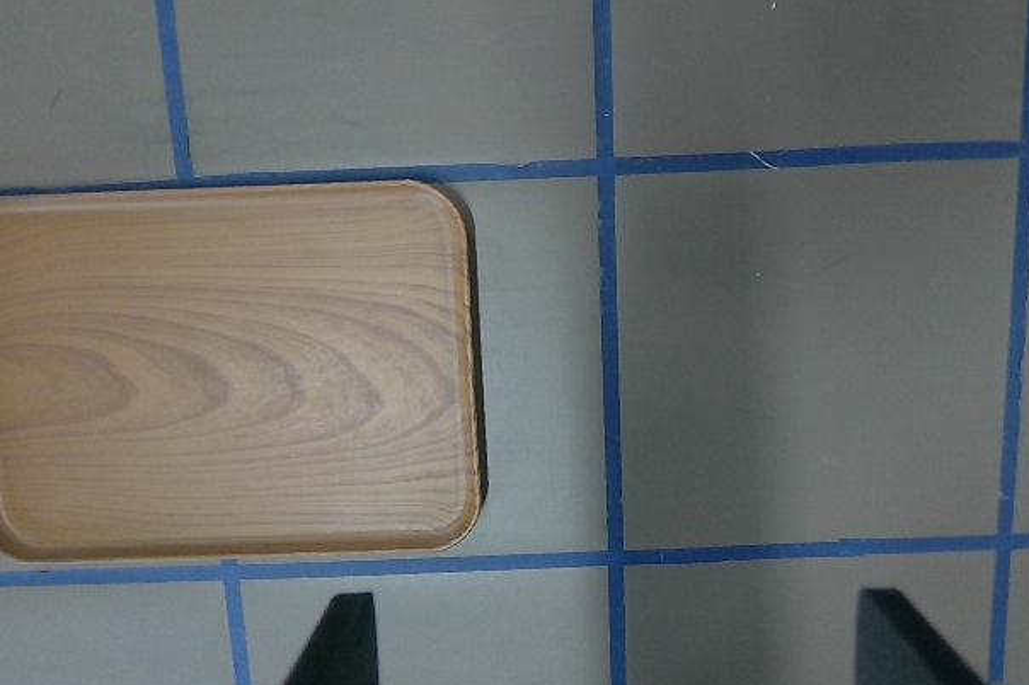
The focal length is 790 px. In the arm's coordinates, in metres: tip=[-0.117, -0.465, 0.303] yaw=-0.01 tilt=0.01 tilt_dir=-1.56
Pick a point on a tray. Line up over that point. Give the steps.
Tray: pixel (241, 367)
Going straight down, the gripper lands at: (574, 358)
Error right in the picture ~ -0.201 m
Error up in the picture ~ -0.001 m
Picture right, in the arm's axes = (cos(yaw), sin(yaw)) = (cos(-0.01), sin(-0.01)) = (1.000, -0.010)
Picture up, in the arm's axes = (-sin(yaw), cos(yaw)) = (0.010, 1.000)
Move = error right * picture right + error up * picture up = -0.201 * (1.000, -0.010) + (-0.001) * (0.010, 1.000) = (-0.201, 0.001) m
Target = tip + move = (-0.117, -0.465) + (-0.201, 0.001) = (-0.318, -0.464) m
Distance to move = sqrt((-0.201)**2 + 0.001**2) = 0.201 m
Lined up before the move (within 0.02 m)? 0.201 >= 0.02, so no
